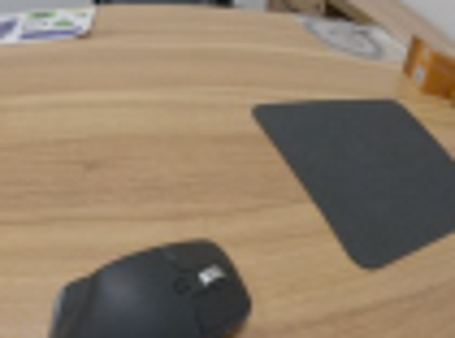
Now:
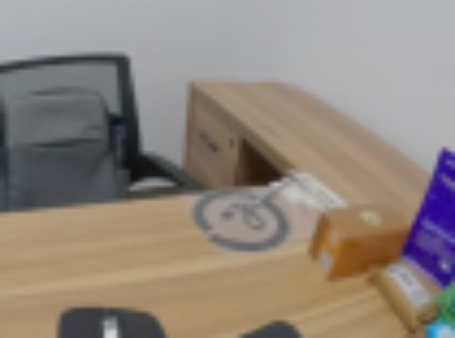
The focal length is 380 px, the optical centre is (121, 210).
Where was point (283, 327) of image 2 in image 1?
[394, 104]
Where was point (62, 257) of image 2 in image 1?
[198, 30]
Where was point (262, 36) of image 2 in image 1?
out of view
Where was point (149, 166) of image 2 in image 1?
hidden
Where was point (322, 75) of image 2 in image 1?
out of view
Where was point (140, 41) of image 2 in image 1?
out of view
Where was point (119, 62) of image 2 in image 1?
out of view
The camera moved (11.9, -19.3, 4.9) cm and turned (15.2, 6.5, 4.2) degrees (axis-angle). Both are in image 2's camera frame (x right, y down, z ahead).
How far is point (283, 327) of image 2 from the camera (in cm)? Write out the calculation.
Match in image 1: (394, 104)
Lens distortion: too large to triangulate
Depth ≈ 41.0 cm
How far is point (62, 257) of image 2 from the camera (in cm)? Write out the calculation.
Match in image 1: (198, 30)
Lens distortion: too large to triangulate
Depth ≈ 52.3 cm
